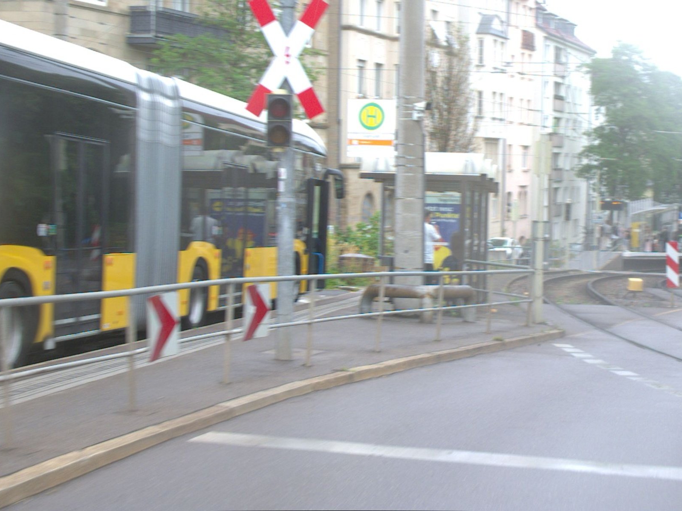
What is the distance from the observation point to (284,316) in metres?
13.4

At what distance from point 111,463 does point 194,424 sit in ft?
6.53

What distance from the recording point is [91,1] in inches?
1837

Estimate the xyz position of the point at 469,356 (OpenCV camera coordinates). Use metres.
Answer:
(1.57, 1.22, 17.76)

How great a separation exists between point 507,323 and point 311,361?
863cm

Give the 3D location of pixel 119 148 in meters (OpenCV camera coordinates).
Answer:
(-2.39, -1.15, 15.77)

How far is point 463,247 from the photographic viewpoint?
2857 cm

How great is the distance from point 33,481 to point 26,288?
19.4 ft

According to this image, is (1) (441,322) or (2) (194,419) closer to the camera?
(2) (194,419)

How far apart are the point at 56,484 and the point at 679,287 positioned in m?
25.6

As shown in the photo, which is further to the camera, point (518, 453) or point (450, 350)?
point (450, 350)

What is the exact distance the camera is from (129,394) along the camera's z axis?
40.2 feet

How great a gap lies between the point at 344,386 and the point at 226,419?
8.87ft

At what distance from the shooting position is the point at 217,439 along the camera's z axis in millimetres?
10631

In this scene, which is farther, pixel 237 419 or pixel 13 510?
pixel 237 419

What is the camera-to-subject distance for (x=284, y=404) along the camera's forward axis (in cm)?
1245

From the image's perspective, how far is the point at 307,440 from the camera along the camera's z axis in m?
11.0

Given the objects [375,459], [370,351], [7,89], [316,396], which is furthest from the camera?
[370,351]

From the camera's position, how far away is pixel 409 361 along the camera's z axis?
16409mm

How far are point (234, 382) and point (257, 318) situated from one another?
1.99 feet

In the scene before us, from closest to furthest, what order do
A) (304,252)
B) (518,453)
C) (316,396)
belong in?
(518,453)
(316,396)
(304,252)

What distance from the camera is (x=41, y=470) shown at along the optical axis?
8.53m

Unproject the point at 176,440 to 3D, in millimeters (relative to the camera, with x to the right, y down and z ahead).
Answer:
(-1134, 1270, 10050)
